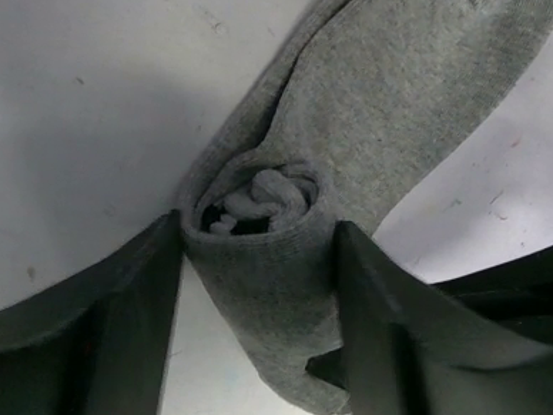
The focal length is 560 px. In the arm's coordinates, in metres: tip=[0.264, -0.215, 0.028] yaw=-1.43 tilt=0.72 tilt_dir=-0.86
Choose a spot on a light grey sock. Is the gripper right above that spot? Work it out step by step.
Light grey sock: at (406, 56)
Spot straight below the gripper: (257, 229)
Offset right in the picture ≈ 0.064 m
Offset up in the picture ≈ 0.032 m
Picture right, in the arm's axes = (cos(yaw), sin(yaw)) = (cos(-1.43), sin(-1.43)) = (0.140, -0.990)
Picture up, in the arm's axes = (-sin(yaw), cos(yaw)) = (0.990, 0.140)
Move = offset right · picture right + offset up · picture up = 0.064 · (0.140, -0.990) + 0.032 · (0.990, 0.140) = (0.041, -0.059) m
Target = tip + move = (0.264, -0.215) + (0.041, -0.059) = (0.305, -0.274) m
Length of the move = √(0.041² + (-0.059)²) = 0.072 m
Lined up (within 0.02 m)? 0.072 ≥ 0.02, so no
